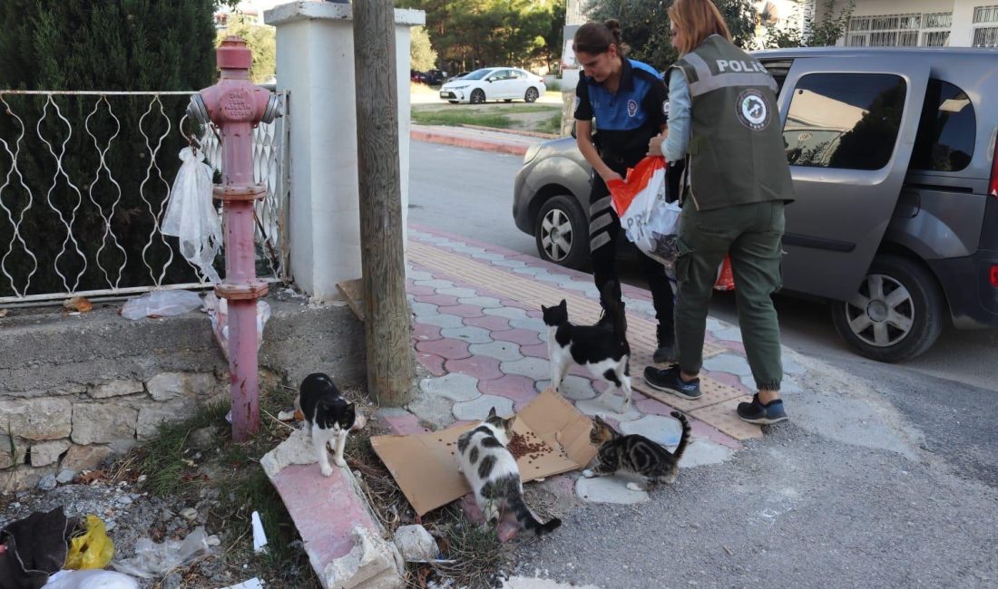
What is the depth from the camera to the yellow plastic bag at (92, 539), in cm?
289.6
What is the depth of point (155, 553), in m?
2.996
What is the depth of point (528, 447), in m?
3.564
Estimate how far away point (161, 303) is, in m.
3.721
